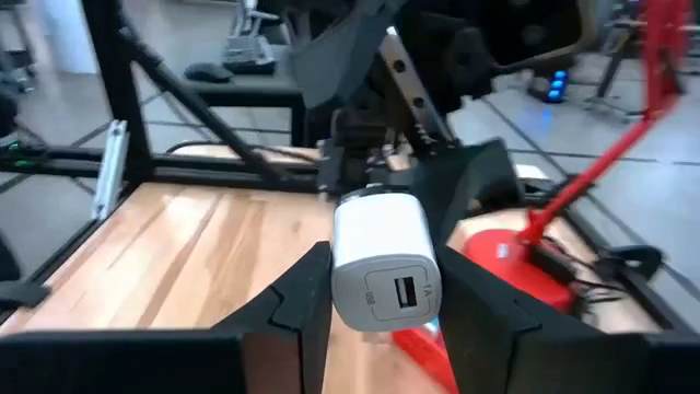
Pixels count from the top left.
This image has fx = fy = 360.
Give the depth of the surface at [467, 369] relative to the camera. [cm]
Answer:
7.9 cm.
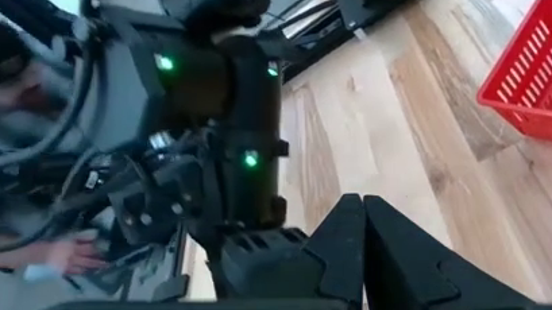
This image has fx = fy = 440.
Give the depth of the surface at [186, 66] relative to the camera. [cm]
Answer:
24.1 cm.
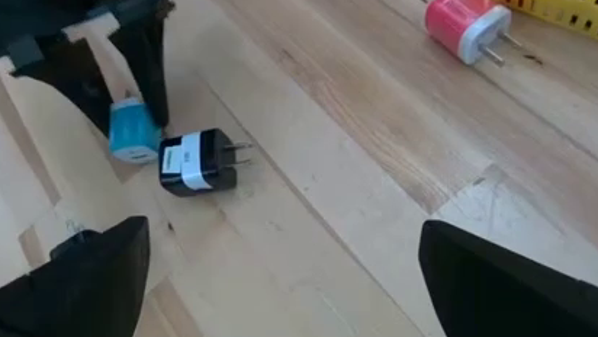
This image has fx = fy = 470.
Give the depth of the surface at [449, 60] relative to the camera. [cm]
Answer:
28.7 cm.
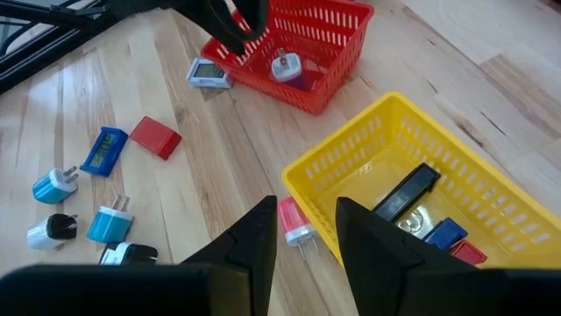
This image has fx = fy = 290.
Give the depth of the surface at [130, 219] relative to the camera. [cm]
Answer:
31.1 cm.
